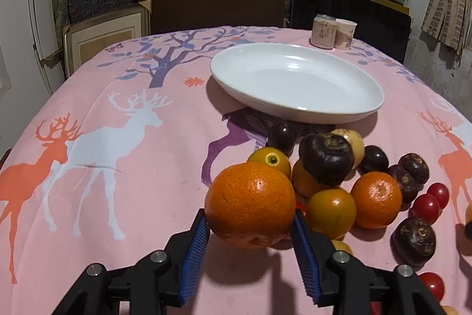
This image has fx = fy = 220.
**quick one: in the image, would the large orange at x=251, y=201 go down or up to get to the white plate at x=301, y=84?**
up

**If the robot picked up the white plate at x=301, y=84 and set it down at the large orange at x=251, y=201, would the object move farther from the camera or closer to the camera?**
closer

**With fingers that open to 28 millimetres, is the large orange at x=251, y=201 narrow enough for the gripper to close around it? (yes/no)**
no

